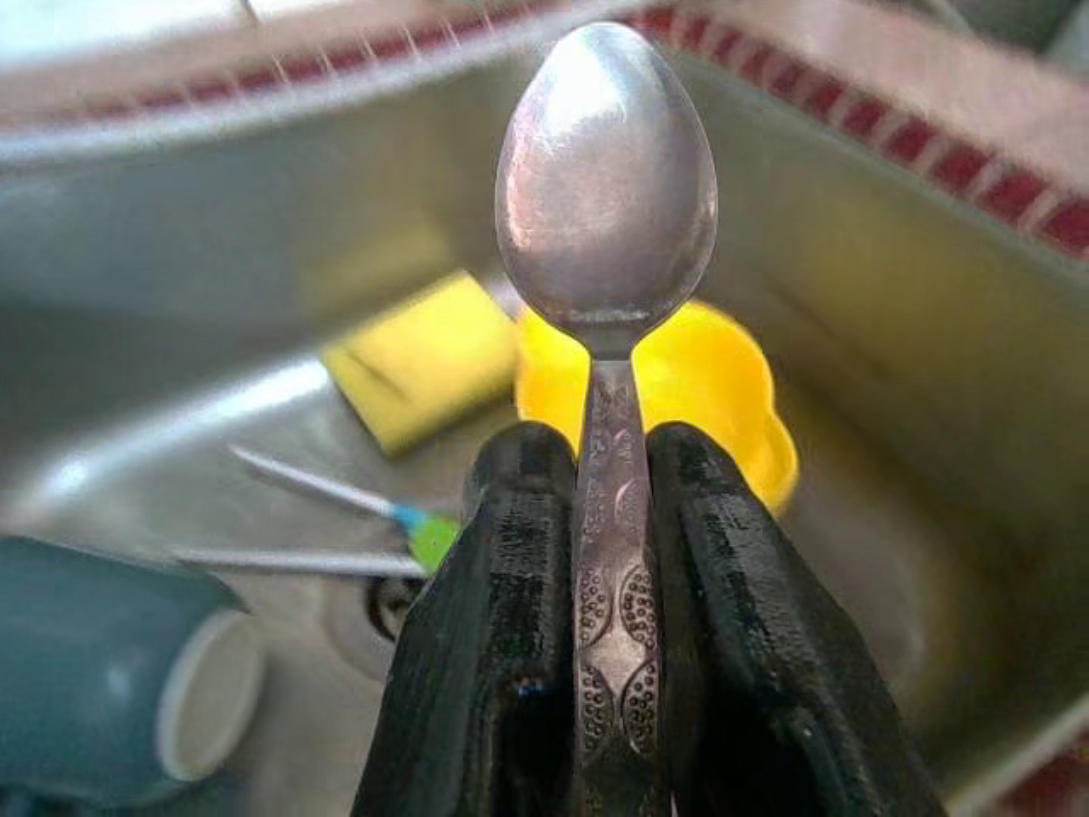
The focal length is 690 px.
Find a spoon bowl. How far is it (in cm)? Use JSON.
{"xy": [603, 172], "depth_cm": 11.3}
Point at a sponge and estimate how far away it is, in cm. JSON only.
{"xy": [426, 359], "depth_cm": 34.0}
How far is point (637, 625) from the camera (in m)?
0.07
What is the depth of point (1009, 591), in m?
0.26
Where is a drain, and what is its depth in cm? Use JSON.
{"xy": [376, 610], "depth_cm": 29.2}
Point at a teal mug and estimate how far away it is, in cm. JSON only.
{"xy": [119, 673], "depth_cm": 20.8}
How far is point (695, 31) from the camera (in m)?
0.29
